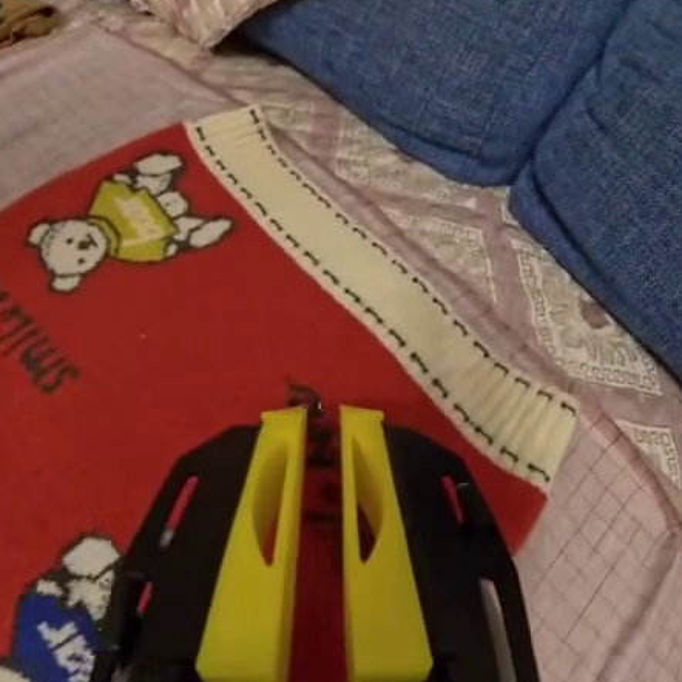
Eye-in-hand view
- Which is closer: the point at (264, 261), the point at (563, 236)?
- The point at (264, 261).
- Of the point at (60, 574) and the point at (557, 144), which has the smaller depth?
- The point at (60, 574).
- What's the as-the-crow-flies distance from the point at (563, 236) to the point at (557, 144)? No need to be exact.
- 7 cm.
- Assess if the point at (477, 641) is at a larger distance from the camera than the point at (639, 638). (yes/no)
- No.
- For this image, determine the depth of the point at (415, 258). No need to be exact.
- 26 cm.
